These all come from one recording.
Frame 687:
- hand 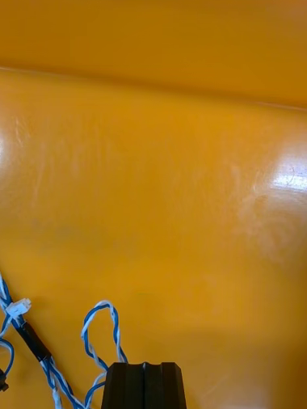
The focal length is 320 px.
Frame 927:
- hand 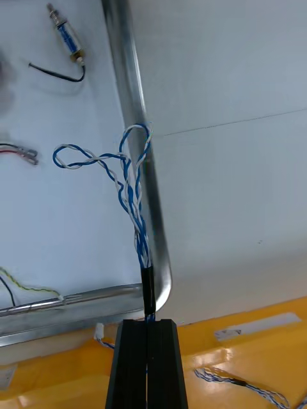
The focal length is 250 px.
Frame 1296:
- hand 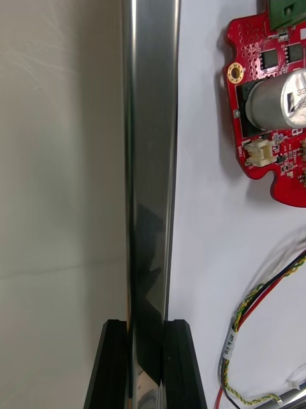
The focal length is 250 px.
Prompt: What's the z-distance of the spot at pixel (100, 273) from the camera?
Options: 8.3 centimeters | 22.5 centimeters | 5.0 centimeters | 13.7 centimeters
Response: 13.7 centimeters

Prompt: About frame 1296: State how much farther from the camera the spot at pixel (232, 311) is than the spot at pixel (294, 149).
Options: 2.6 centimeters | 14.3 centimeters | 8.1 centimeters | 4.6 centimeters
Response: 4.6 centimeters

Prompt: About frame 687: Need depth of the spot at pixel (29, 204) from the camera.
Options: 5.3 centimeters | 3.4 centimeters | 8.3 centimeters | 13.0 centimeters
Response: 13.0 centimeters

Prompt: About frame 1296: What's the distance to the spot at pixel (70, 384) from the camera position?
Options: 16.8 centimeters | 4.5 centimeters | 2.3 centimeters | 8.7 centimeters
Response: 16.8 centimeters

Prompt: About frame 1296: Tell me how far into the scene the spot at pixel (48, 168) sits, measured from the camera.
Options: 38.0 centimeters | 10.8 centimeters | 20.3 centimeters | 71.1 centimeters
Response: 10.8 centimeters

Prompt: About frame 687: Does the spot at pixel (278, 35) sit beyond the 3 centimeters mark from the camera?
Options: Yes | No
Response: Yes

